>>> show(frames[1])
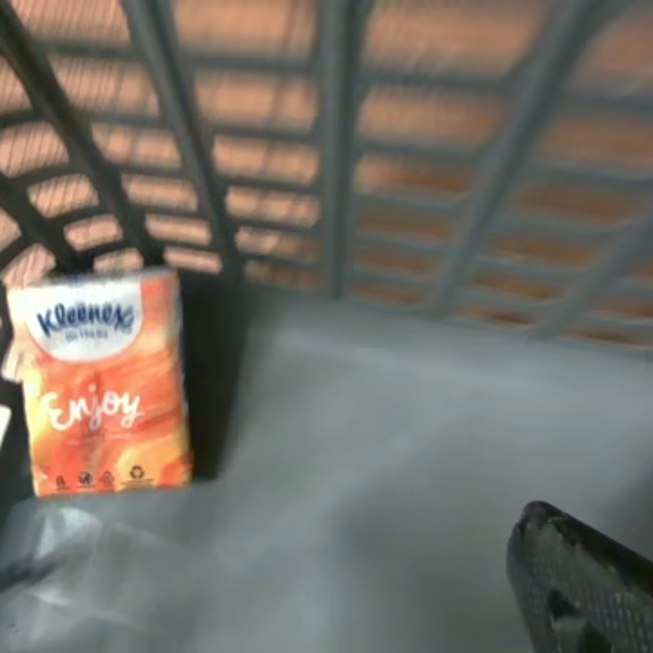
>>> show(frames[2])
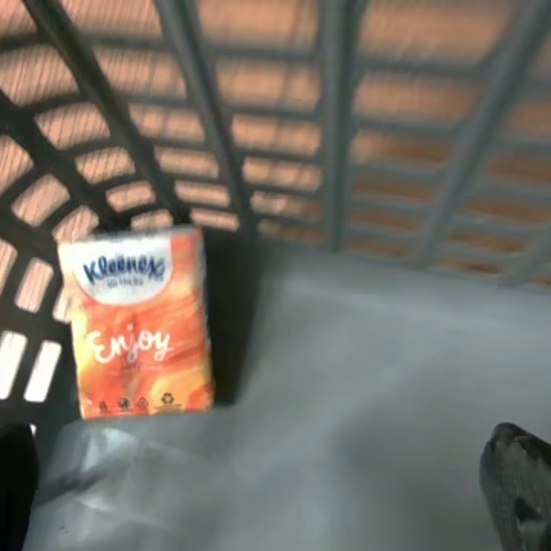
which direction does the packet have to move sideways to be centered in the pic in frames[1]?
right

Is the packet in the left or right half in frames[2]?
left

